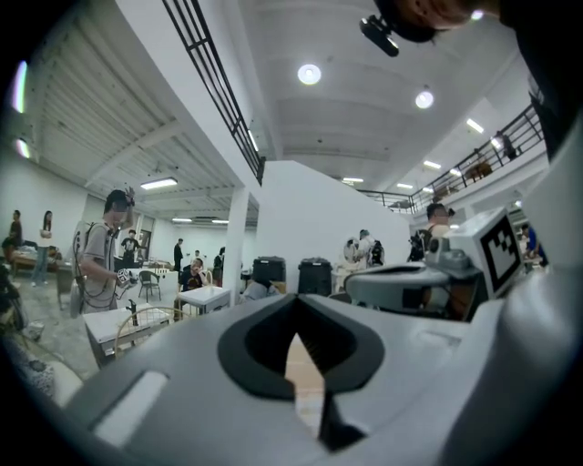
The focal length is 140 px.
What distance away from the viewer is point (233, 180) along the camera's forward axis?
227.9 centimetres

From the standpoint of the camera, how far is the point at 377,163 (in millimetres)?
6227

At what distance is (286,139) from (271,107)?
76.18 inches

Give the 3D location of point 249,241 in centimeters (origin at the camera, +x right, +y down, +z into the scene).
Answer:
(-183.6, 66.0, 575.1)

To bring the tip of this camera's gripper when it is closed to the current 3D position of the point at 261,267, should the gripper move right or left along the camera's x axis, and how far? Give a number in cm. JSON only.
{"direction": "left", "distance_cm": 52.7}

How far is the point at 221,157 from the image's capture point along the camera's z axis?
1660 millimetres

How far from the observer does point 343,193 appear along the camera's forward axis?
338.7 cm

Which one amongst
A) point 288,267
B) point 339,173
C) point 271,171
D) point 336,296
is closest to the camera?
point 336,296

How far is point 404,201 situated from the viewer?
501.6cm

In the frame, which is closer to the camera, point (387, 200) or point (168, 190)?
point (168, 190)

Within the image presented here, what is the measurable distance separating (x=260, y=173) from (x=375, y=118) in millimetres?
4785

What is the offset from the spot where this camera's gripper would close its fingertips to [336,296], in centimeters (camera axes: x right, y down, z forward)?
(36.8, 53.4, 93.8)

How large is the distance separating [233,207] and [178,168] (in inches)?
55.61

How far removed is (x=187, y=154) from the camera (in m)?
1.784

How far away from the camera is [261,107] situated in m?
3.157

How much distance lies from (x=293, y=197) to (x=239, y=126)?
199.0 cm

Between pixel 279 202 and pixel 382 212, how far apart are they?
107.22 inches

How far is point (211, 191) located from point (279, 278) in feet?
8.484

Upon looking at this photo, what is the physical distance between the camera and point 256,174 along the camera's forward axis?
11.670ft

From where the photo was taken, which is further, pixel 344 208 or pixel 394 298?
pixel 344 208

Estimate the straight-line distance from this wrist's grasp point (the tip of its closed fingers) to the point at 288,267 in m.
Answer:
3.023

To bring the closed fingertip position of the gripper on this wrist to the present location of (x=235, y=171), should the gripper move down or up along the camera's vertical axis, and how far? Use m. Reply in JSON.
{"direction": "up", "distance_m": 0.943}

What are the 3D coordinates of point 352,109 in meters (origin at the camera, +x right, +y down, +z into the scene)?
(2.188, -4.182, 3.779)

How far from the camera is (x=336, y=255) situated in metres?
3.052

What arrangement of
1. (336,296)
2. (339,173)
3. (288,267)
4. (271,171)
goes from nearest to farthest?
(336,296), (288,267), (271,171), (339,173)

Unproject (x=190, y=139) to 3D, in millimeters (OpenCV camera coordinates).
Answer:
(-1432, -1234, 1495)

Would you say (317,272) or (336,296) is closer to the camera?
(336,296)
